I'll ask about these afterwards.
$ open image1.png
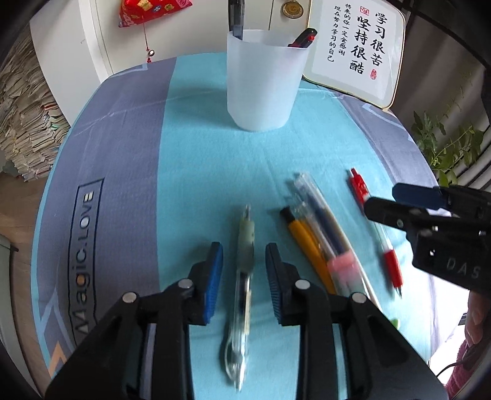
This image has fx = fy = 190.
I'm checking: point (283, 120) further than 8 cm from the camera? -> Yep.
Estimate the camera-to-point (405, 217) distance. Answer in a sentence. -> I'd say 8.9 cm.
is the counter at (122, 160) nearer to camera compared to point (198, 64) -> Yep.
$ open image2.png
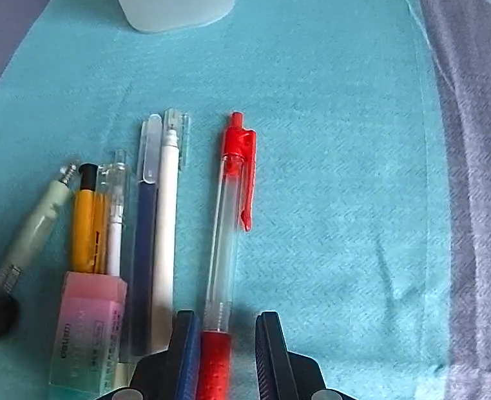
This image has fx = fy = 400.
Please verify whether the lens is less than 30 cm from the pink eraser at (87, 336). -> Yep.
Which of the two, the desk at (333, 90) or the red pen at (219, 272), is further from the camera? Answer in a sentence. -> The desk lies farther out.
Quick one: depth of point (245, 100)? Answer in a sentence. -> It's about 17.6 cm away.
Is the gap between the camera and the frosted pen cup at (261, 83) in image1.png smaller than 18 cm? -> Yep.
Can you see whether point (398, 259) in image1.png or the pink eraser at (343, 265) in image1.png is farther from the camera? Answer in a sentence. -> My answer is point (398, 259) in image1.png.
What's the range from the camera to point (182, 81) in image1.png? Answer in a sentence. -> Point (182, 81) in image1.png sits about 23.4 cm away.
